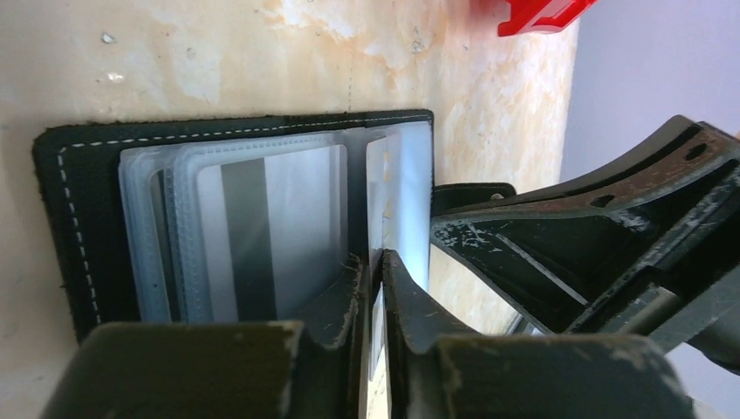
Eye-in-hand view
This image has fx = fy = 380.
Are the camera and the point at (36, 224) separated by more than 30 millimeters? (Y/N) Y.
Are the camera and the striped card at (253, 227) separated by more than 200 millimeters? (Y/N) N.
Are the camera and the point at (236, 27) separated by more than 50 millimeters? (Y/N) Y.
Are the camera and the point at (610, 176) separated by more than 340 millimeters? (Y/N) N.
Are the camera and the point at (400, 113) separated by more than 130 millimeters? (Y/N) Y.
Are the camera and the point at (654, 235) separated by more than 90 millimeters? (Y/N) Y.
